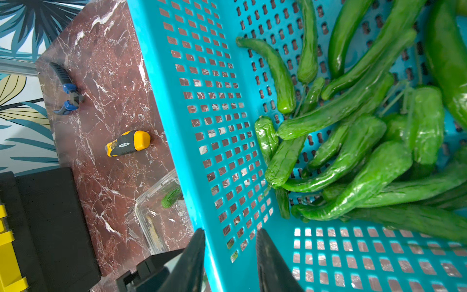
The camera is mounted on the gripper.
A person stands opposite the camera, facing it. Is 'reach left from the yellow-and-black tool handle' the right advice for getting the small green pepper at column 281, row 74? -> yes
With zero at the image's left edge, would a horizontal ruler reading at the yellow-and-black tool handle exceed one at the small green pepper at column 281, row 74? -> no
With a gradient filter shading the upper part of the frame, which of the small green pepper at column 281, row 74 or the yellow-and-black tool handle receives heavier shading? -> the small green pepper
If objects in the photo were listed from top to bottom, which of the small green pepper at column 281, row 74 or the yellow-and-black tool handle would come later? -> the yellow-and-black tool handle
